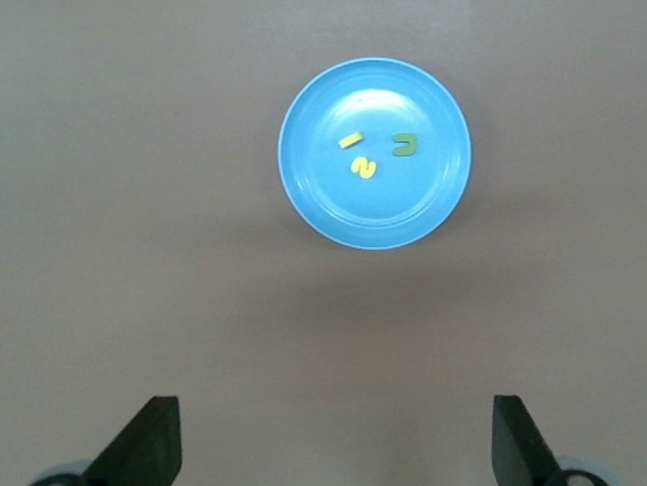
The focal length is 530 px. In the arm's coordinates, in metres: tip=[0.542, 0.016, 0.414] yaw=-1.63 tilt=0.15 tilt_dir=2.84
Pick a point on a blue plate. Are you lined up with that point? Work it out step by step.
Blue plate: pixel (374, 142)
Going straight down, the gripper lands at: (375, 176)
Error right in the image: about 0.001 m
Error up in the image: about 0.036 m
Image right, in the arm's axes = (cos(yaw), sin(yaw)) = (cos(-1.63), sin(-1.63)) = (-0.059, -0.998)
Image up, in the arm's axes = (-sin(yaw), cos(yaw)) = (0.998, -0.059)
Move = error right * image right + error up * image up = 0.001 * (-0.059, -0.998) + 0.036 * (0.998, -0.059) = (0.036, -0.003) m
New position = tip + move = (0.542, 0.016) + (0.036, -0.003) = (0.578, 0.013) m
Distance to move = sqrt(0.036^2 + (-0.003)^2) = 0.036 m
Lined up (within 0.02 m)? 0.036 >= 0.02, so no
